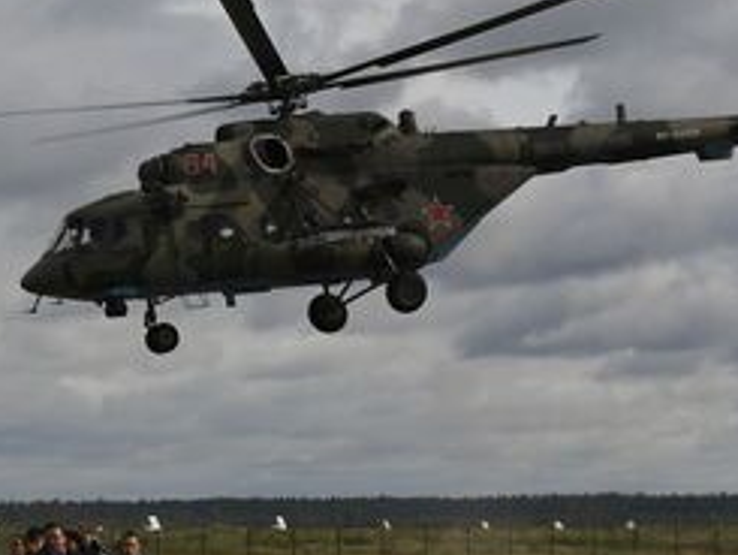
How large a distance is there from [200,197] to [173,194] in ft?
1.22

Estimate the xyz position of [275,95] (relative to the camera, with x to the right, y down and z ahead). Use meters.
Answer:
(-1.25, -2.44, 33.46)

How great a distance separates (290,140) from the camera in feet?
111

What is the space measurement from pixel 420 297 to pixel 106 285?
426cm

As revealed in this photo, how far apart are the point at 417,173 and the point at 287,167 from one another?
186 cm

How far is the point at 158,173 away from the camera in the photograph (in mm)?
33960

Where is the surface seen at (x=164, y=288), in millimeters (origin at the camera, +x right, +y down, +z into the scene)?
(-2782, 141, 33863)

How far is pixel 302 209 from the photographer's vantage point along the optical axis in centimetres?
3376

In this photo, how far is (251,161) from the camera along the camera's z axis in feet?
111

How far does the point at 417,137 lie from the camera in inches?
1368

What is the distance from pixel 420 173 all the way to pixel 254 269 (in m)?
2.70

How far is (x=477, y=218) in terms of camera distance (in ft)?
114

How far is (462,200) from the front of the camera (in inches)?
1361

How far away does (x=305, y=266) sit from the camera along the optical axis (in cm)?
3378

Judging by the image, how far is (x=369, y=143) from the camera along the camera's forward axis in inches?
1347

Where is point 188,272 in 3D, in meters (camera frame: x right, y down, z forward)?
(-2.44, -0.06, 33.71)
